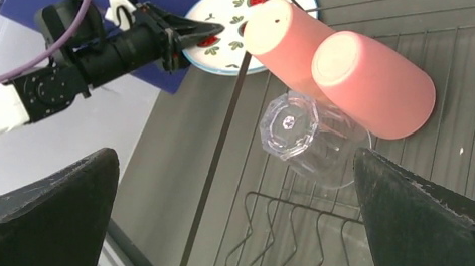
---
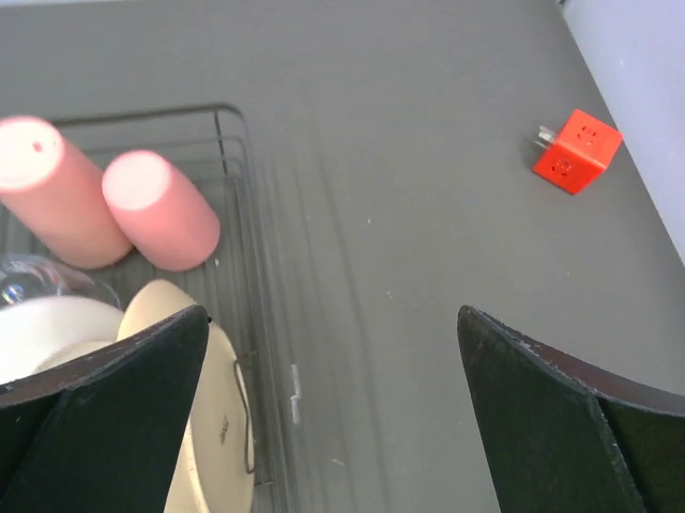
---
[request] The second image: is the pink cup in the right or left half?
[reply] Left
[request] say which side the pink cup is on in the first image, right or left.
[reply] Right
